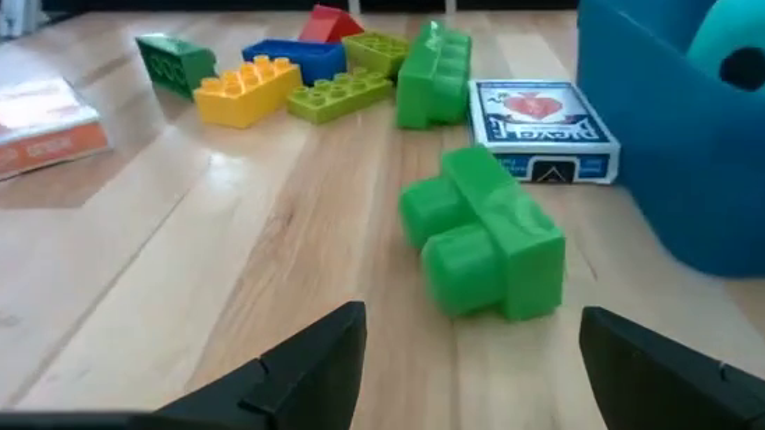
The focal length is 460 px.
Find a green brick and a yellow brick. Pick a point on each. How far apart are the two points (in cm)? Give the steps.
Green brick: pixel (485, 235), depth ≈ 13.8 cm
Yellow brick: pixel (240, 97), depth ≈ 25.6 cm
Difference across the image ≈ 14.8 cm
Depth difference = 25.6 − 13.8 = 11.8 cm
Distance = √(difference across the image² + depth difference²) = √(14.8² + 11.8²) = 18.9 cm
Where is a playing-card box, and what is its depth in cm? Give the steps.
Position in the image: (538, 124)
Opposite edges: (472, 129), (609, 132)
Span in pixels = √((609 − 472)² + (132 − 129)²) = 137 px
Actual span ≈ 6.4 cm
Depth = focal length × actual span / span in pixels = 460 × 6.4 / 137 = 21.5 cm
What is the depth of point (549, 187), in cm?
21.0
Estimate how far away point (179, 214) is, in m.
0.20
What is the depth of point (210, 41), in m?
0.42
